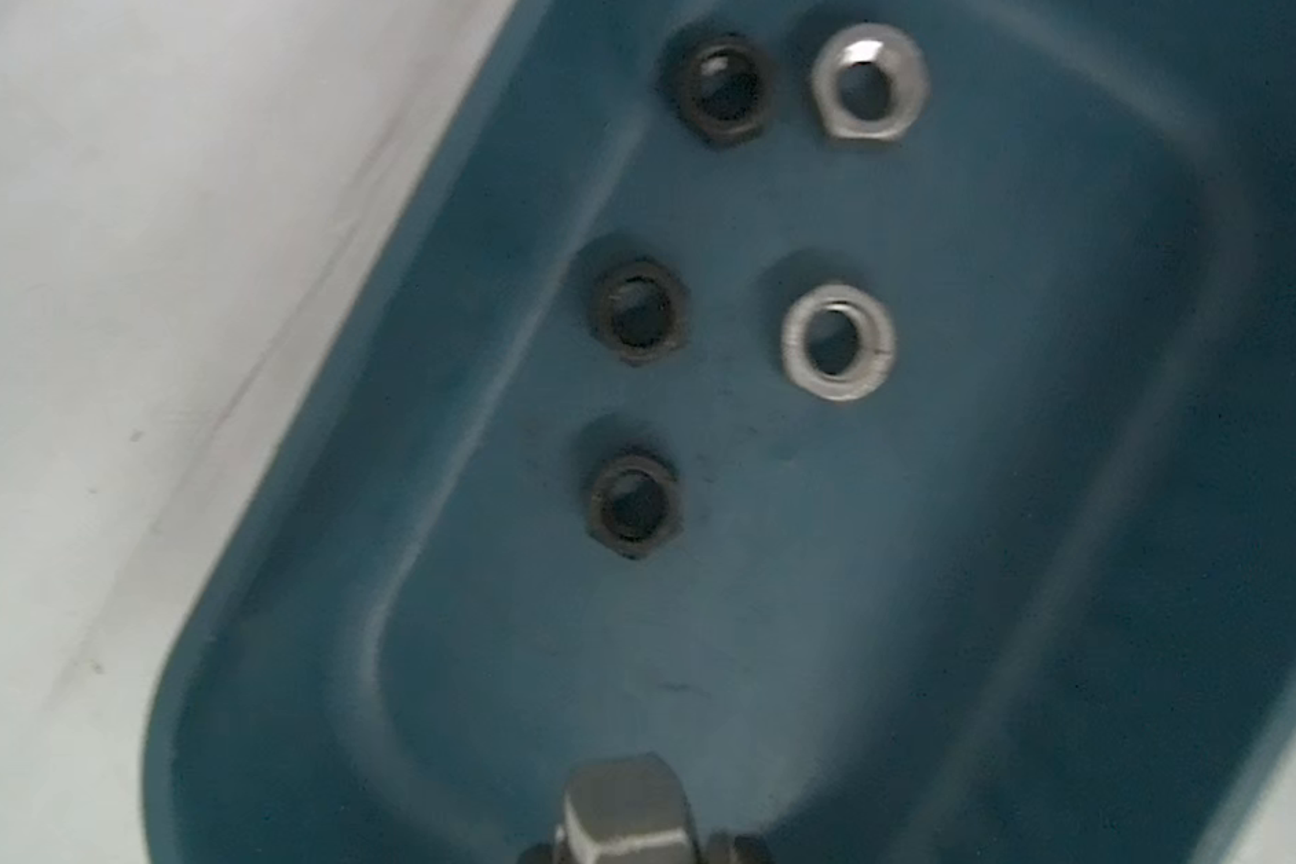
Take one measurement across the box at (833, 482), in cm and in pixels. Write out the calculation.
Actual span ≈ 16.4 cm
Opposite edges: (390, 240), (1293, 734)
Span in the image = sqrt((1293 - 390)^2 + (734 - 240)^2) = 1029 px
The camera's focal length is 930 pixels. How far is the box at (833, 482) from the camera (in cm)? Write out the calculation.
Distance = focal length * actual span / span in the image = 930 * 16.4 / 1029 = 14.8 cm
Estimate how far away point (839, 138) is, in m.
0.20
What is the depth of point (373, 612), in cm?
21.4
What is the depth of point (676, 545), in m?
0.21
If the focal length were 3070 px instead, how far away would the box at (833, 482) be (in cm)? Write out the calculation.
Distance = focal length * actual span / span in the image = 3070 * 16.4 / 1029 = 48.9 cm
